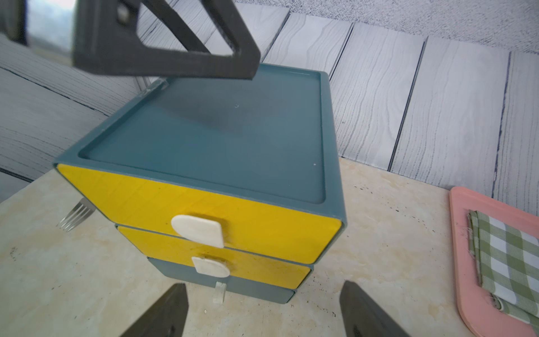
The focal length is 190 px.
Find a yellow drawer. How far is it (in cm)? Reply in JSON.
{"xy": [257, 268], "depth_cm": 18.7}
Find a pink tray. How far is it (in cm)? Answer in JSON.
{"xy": [487, 322], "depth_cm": 27.6}
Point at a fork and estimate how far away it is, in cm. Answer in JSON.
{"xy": [83, 209], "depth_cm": 33.2}
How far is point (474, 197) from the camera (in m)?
0.422
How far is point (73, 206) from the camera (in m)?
0.351
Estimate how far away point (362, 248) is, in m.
0.337
